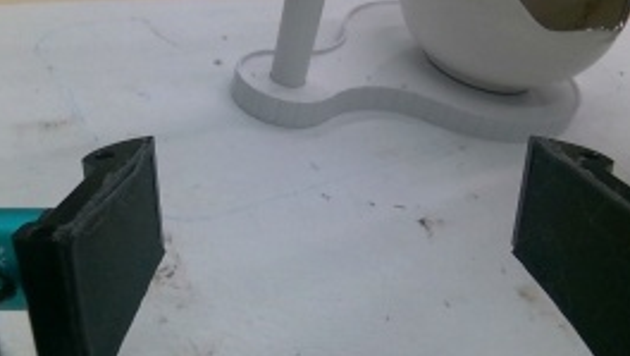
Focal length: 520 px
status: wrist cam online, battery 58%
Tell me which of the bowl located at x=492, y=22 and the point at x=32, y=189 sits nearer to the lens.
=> point at x=32, y=189
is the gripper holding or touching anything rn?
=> No, nothing is between the open jaws.
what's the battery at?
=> 58%
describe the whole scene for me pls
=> Two dark gripper jaws are open over a white, scuffed surface with small specks on it. Behind them is a white curvy base with an upright post and a rounded white object on it. Something teal is partly visible at the left edge.
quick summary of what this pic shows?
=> A wrist camera view of open black gripper jaws over a marked white surface, with a white stand and a rounded white object at the back.
